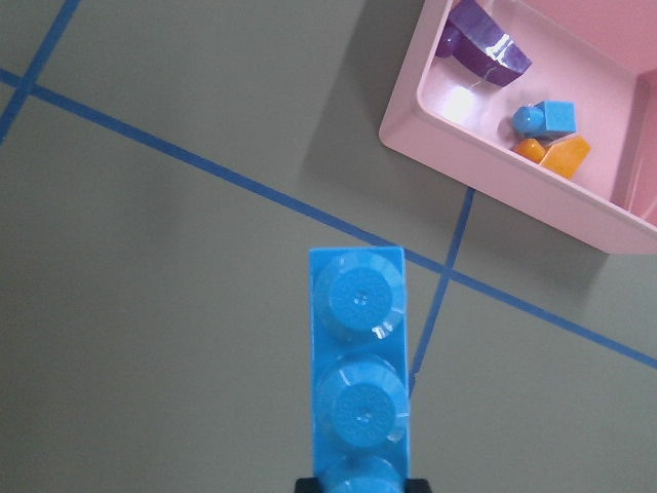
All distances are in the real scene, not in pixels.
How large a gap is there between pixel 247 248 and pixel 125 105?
6.10 inches

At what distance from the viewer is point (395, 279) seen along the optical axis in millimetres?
132

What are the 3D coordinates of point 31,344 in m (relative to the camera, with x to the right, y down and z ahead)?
(-0.225, 0.072, 0.359)

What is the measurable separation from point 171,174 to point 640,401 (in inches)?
21.48

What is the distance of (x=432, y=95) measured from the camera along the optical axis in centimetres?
48.0

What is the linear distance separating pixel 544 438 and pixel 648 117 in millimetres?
369

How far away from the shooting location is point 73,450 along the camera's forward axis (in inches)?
14.18

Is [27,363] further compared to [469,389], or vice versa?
[469,389]

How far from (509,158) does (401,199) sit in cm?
11.3

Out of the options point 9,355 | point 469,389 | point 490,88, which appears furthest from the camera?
point 490,88

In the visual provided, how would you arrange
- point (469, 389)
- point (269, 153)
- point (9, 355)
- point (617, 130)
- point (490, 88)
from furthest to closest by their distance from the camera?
point (617, 130), point (490, 88), point (469, 389), point (269, 153), point (9, 355)

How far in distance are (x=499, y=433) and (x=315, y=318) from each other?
411 millimetres

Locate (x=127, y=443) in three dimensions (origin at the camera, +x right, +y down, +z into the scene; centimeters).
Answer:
(-15.7, 15.1, 37.1)

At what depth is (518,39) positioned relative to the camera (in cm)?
51.8

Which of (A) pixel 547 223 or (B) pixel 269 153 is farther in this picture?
(A) pixel 547 223

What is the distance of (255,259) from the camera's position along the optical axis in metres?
0.417

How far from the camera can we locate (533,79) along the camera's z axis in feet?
1.718

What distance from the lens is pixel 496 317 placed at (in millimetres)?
482

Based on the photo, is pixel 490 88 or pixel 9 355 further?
pixel 490 88

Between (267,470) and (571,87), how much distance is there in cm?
51.1

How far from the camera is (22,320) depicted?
35.9 cm

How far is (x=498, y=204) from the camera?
0.496 m

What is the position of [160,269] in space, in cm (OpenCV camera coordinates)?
(-13.8, 1.7, 39.2)
